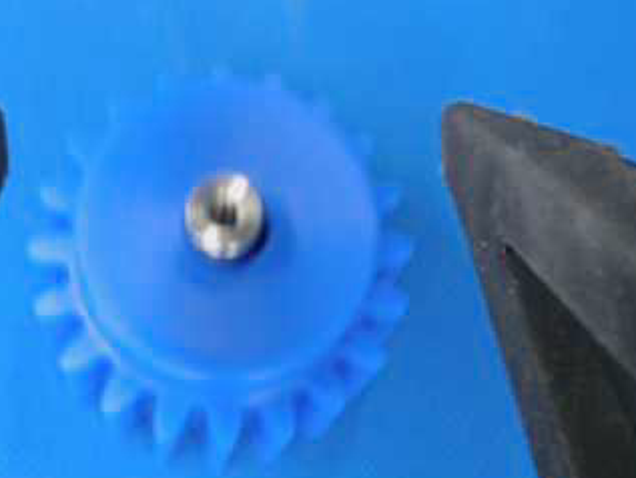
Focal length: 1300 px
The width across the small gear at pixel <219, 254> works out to 6 cm.
